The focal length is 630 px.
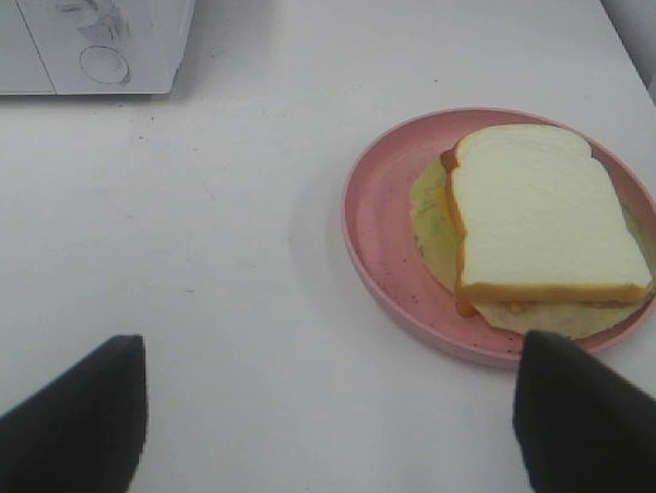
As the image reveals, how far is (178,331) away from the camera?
1.264ft

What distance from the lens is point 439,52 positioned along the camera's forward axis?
0.554 meters

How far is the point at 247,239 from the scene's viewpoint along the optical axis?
1.403 ft

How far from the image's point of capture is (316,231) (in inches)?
16.93

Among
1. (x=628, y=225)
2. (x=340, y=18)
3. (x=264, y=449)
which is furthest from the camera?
(x=340, y=18)

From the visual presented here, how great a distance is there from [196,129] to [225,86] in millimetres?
56

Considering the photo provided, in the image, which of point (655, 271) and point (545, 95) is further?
point (545, 95)

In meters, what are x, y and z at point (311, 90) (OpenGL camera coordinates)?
(-0.014, 0.131, -0.524)

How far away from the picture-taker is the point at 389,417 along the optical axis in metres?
0.349

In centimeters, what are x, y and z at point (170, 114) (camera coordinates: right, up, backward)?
(-12.8, 10.7, -50.9)

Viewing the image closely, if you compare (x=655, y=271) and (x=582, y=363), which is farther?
(x=655, y=271)

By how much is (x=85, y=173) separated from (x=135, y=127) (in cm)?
5.8

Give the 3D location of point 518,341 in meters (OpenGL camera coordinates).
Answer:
(0.111, -0.055, -0.372)

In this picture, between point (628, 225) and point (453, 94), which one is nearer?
point (628, 225)

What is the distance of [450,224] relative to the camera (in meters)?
0.392

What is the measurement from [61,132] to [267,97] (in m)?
0.164

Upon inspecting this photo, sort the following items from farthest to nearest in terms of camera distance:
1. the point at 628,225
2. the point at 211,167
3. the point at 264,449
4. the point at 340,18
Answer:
1. the point at 340,18
2. the point at 211,167
3. the point at 628,225
4. the point at 264,449

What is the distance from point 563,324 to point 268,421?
0.174 meters

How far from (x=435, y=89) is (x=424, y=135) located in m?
0.081

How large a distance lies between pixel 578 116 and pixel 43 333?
41.7cm

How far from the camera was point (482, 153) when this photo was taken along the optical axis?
0.407 metres

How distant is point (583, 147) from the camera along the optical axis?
40.7 cm

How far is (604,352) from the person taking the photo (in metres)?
0.373
